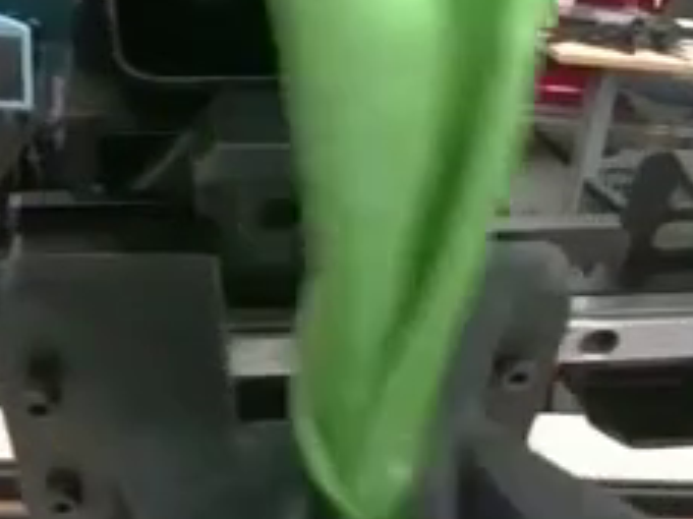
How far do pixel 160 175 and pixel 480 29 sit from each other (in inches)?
2.79

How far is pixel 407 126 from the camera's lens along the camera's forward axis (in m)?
0.082

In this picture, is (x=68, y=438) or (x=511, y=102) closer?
(x=511, y=102)

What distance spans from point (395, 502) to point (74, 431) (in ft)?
0.175

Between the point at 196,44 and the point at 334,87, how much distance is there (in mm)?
63

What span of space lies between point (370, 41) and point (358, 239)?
0.055 feet

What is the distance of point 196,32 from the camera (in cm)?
13.8

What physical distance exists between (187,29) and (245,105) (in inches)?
0.54

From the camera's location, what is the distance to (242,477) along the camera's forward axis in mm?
88

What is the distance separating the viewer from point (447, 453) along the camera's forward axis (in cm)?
10.2

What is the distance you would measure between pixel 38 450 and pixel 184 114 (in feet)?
0.169

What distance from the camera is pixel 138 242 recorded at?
0.134 metres

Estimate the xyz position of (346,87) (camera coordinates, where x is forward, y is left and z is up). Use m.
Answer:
(0.081, 0.000, 0.014)

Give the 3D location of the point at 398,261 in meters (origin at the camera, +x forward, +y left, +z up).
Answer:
(0.087, -0.004, 0.000)

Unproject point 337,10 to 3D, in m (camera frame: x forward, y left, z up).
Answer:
(0.078, 0.001, 0.020)

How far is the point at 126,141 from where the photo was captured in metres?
0.142

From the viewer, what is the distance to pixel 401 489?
9.7 cm

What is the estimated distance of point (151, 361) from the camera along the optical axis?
126mm

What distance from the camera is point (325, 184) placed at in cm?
8.4
